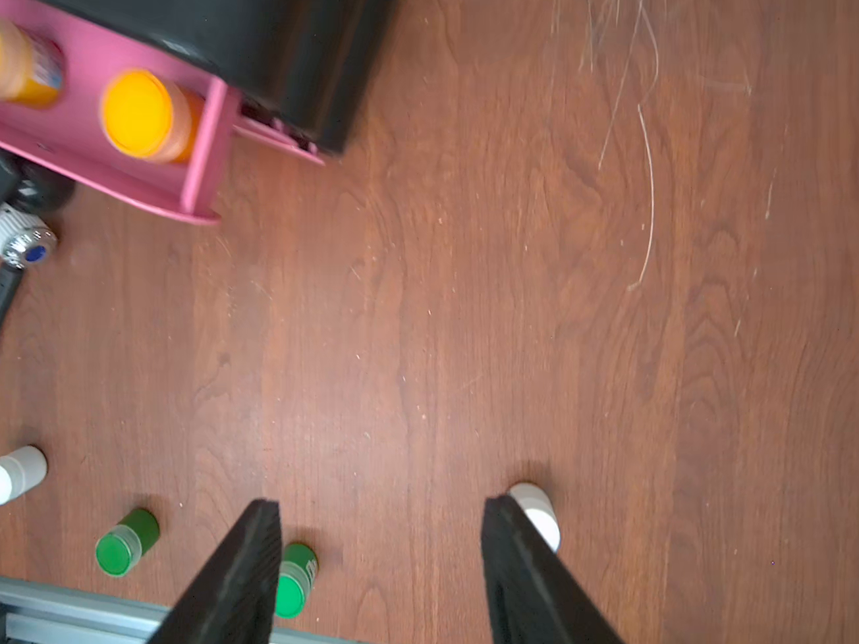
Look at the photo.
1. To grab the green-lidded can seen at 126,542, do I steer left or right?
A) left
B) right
A)
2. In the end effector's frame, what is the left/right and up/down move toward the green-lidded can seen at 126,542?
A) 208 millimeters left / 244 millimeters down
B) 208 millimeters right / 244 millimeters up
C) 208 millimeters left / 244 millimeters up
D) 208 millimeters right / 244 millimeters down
A)
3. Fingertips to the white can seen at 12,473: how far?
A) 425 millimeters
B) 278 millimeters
A)
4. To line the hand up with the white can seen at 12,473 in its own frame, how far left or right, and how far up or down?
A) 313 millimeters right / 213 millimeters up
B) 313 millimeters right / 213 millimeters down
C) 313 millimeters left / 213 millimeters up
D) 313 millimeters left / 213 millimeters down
D)
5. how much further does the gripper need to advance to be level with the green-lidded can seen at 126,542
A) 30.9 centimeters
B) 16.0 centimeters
B)
